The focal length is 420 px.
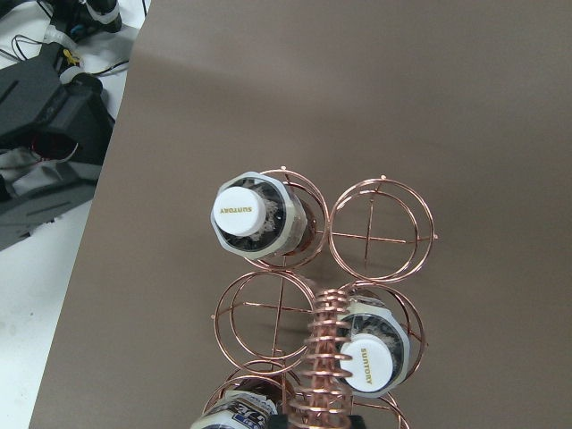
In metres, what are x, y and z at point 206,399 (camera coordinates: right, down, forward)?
(-0.095, 0.218, 0.494)

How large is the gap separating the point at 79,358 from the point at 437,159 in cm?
48.8

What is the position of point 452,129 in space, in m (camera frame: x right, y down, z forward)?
(0.199, -0.105, 0.496)

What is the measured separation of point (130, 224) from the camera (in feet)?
1.621

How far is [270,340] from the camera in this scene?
19.48 inches

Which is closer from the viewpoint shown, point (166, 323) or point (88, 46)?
point (166, 323)

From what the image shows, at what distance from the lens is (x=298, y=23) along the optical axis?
49.7 cm

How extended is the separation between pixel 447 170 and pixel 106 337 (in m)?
0.451

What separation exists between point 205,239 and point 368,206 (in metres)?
0.199

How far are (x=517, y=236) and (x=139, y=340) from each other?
18.33 inches

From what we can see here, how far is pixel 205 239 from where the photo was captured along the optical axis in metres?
0.495

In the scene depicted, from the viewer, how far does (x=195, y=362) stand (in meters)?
0.494

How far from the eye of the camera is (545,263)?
49.5 cm

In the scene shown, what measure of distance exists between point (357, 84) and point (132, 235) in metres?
0.322

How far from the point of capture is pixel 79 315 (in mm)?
493

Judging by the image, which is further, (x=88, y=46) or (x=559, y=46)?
(x=88, y=46)

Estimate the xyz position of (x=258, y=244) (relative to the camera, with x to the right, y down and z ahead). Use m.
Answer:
(-0.020, 0.020, 0.303)

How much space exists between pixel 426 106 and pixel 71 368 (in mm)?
526

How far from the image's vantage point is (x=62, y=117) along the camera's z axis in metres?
0.462

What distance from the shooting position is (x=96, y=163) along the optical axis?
1.852 ft

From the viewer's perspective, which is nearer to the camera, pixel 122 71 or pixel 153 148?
pixel 153 148
